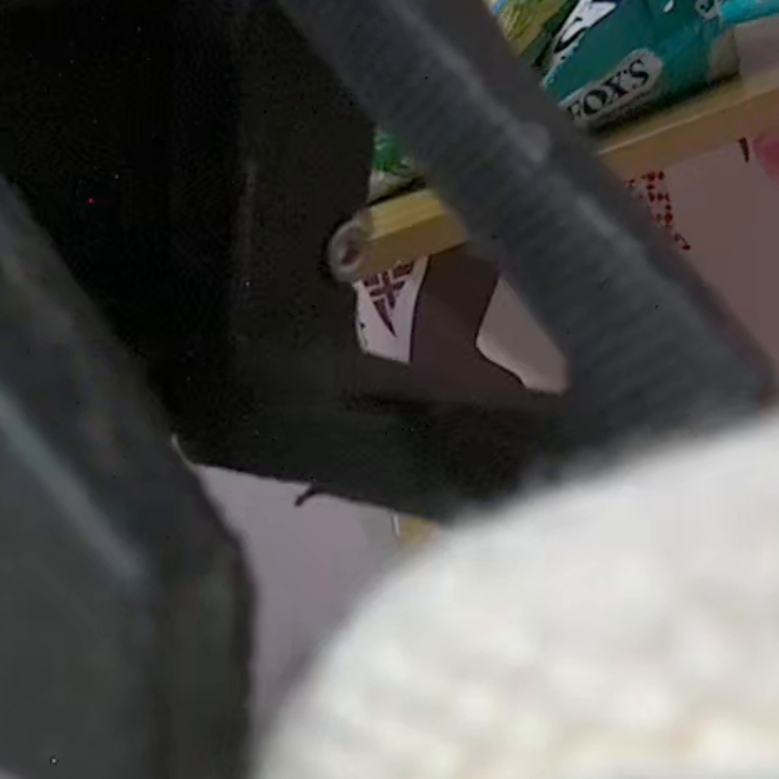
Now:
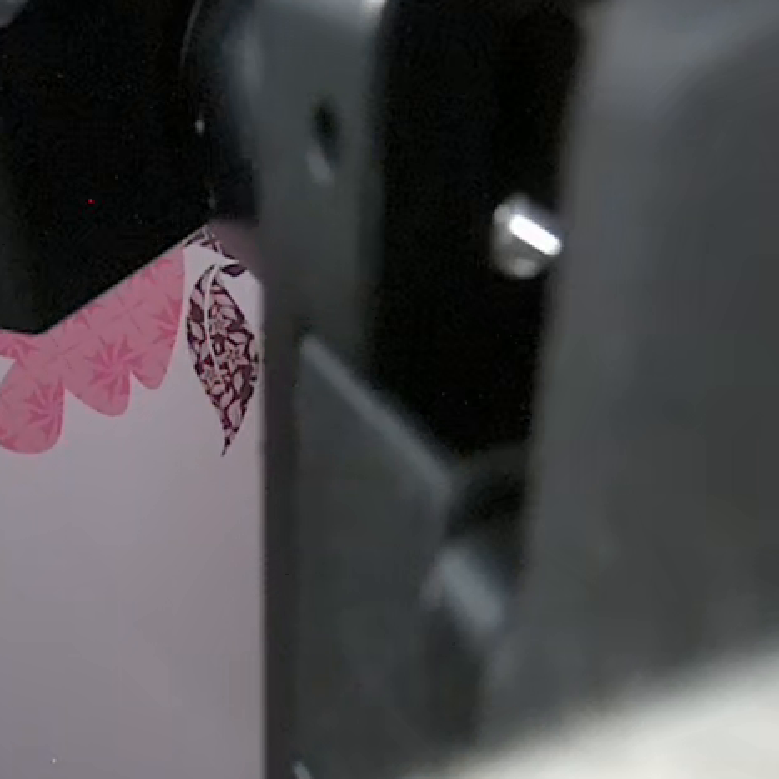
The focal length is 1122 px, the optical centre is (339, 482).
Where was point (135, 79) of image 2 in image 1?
moved
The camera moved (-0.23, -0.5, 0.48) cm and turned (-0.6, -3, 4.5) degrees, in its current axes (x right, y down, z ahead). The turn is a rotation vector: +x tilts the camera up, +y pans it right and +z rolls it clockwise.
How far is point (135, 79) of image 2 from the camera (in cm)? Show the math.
Match in image 1: it moved, so can't triangulate
Depth by eye ≈ 14.4 cm
